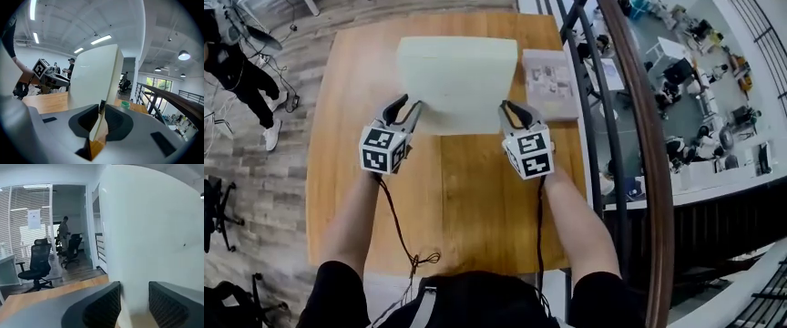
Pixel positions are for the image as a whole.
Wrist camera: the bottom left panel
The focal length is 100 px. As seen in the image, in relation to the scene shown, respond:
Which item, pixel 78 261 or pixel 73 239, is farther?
pixel 78 261

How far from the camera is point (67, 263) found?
3618mm

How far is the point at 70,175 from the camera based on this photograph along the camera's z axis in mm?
2434

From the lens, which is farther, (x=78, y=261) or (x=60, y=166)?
(x=78, y=261)

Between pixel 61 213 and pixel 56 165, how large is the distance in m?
2.871

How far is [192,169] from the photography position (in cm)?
244.4

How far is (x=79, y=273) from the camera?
291.7 centimetres

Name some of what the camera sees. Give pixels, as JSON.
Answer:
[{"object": "white board", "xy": [150, 232]}]

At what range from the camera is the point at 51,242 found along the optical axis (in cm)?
258.2

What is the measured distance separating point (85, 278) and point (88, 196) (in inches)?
83.32

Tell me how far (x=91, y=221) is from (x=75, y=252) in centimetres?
128.7

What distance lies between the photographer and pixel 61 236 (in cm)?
411.7

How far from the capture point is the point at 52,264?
272.0 cm

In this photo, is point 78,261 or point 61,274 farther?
point 78,261

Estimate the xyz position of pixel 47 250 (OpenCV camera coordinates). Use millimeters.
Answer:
(-1204, 117, 2270)

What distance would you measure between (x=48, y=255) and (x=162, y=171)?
16.479 ft

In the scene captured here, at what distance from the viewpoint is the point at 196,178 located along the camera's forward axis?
118.24 inches

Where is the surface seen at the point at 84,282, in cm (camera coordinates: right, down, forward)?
(-10.5, 21.3, 60.6)
